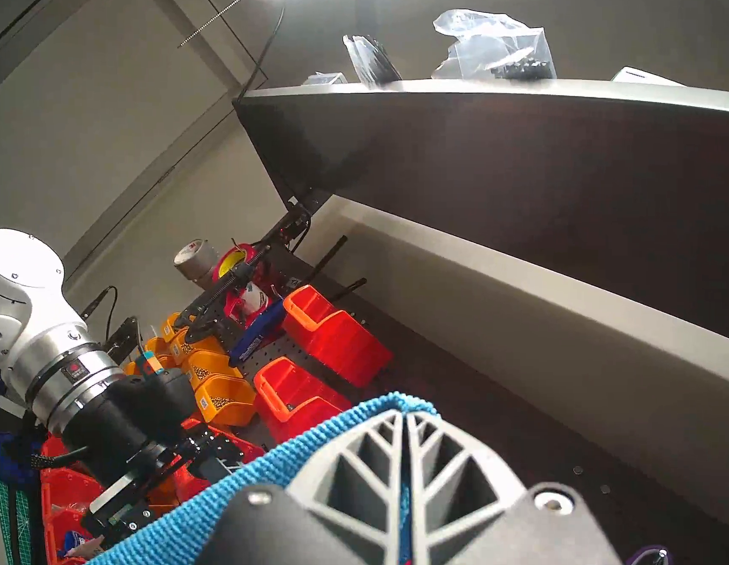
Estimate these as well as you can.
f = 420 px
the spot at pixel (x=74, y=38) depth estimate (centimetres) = 185.7
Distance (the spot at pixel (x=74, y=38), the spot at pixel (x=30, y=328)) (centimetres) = 232.8
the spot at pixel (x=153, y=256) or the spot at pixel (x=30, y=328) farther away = spot at pixel (x=153, y=256)
